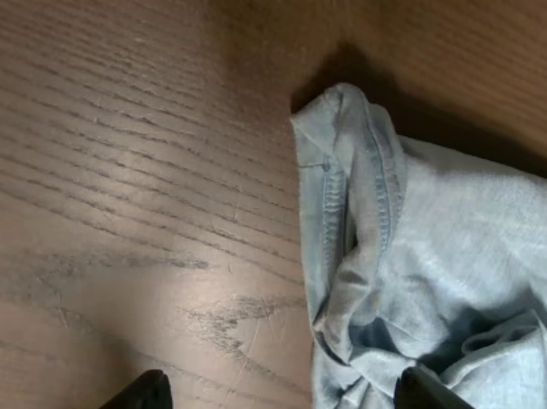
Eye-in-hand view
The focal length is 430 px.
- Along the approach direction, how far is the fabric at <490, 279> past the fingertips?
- 0.109 m.
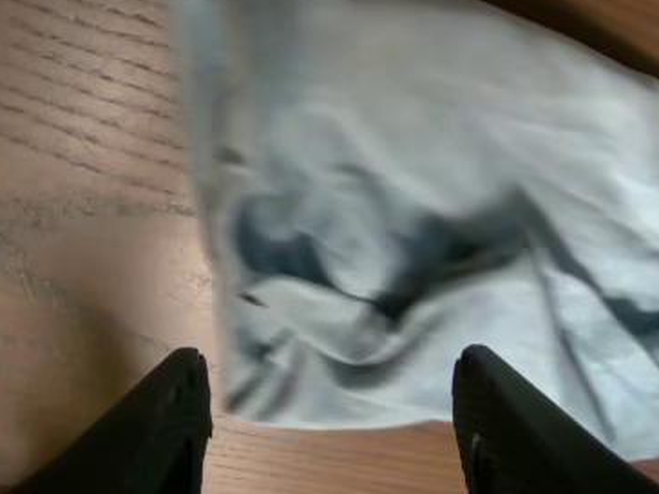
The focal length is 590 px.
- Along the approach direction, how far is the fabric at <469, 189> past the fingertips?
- 0.109 m.
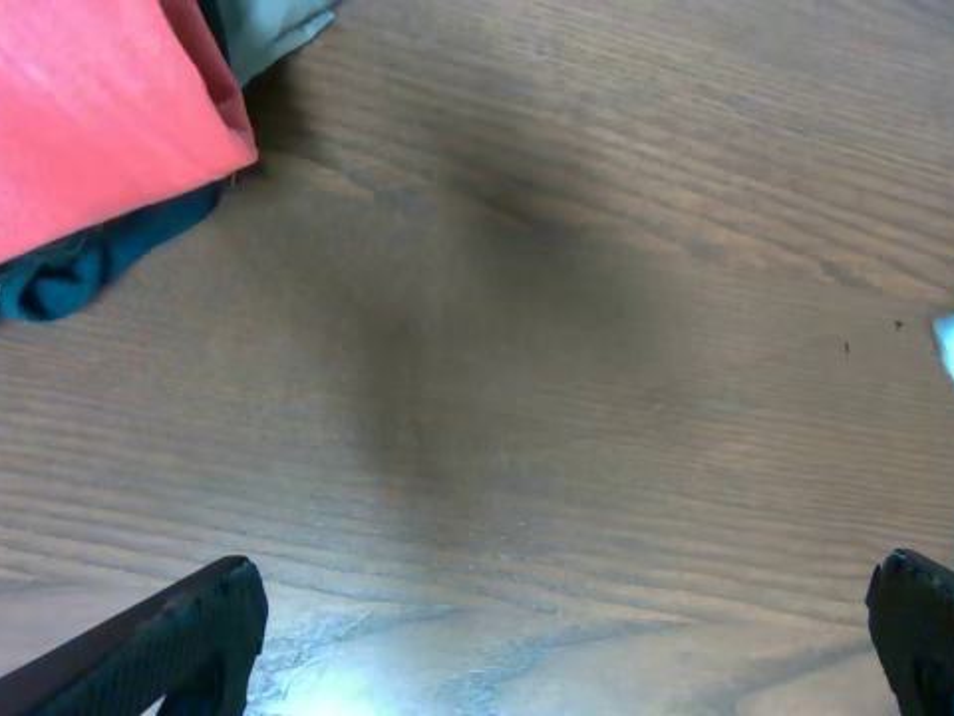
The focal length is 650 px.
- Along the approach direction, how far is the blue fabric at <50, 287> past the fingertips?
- 0.161 m.
